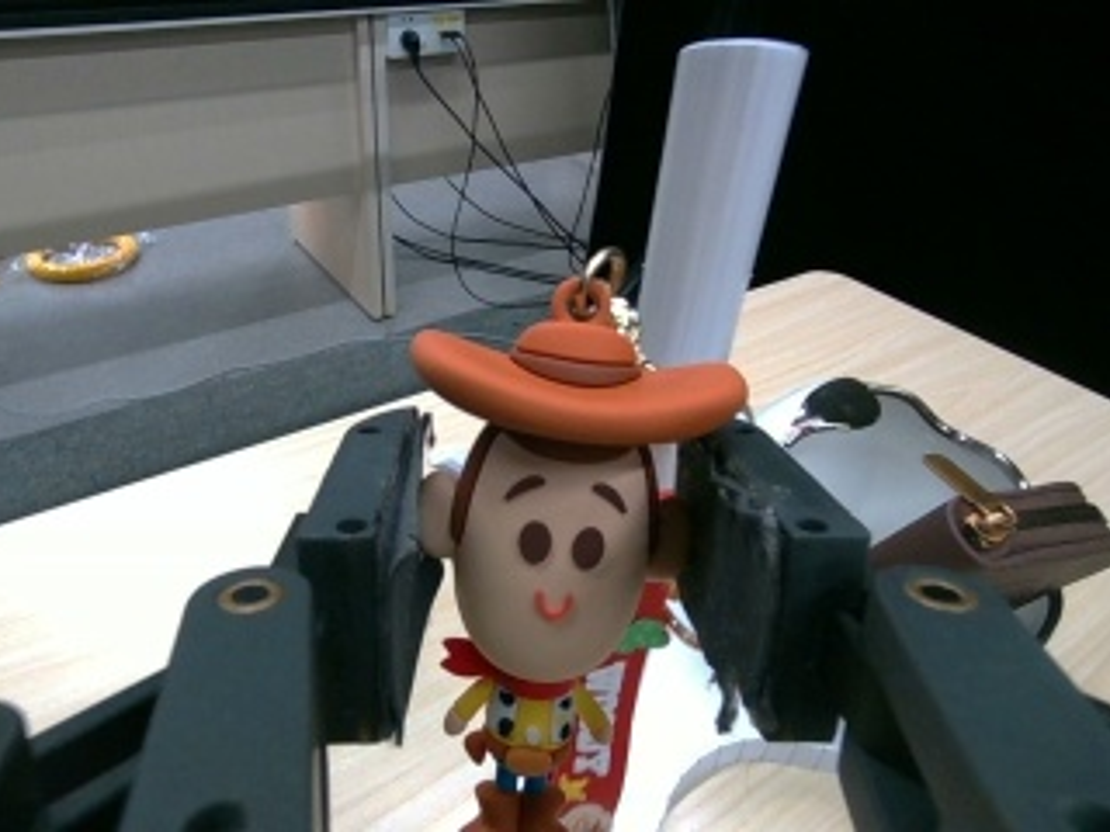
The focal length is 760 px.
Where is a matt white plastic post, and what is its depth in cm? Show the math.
Position in the image: (716, 188)
Endpoints: (658, 193), (764, 211)
Size in the image = √((764 - 658)² + (211 - 193)²) = 108 px
True size ≈ 1.8 cm
Distance = focal length · true size / size in the image = 760 · 1.8 / 108 = 12.7 cm
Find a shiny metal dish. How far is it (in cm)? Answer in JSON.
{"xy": [882, 455], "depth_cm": 27.4}
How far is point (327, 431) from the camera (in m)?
0.454
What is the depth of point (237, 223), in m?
2.374
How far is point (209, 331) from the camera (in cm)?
183.1
